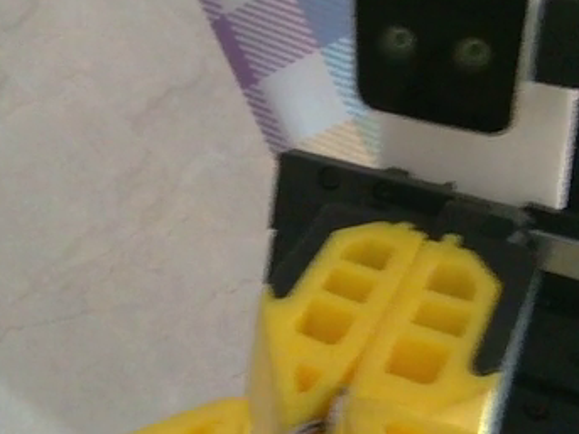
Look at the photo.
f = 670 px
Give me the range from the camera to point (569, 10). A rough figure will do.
Approximately 137 mm
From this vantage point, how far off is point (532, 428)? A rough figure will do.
Approximately 170 mm
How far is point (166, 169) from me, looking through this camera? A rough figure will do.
Approximately 561 mm
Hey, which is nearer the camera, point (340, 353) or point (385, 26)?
Point (340, 353)
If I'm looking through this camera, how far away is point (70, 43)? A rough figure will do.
Approximately 509 mm
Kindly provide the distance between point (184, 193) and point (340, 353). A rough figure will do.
Approximately 461 mm
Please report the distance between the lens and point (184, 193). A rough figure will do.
Approximately 572 mm
